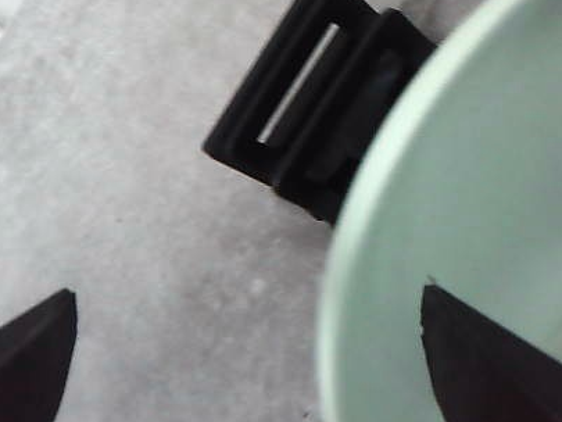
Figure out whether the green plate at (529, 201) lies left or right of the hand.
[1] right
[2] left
[1]
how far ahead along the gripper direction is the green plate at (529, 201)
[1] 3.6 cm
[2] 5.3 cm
[2]
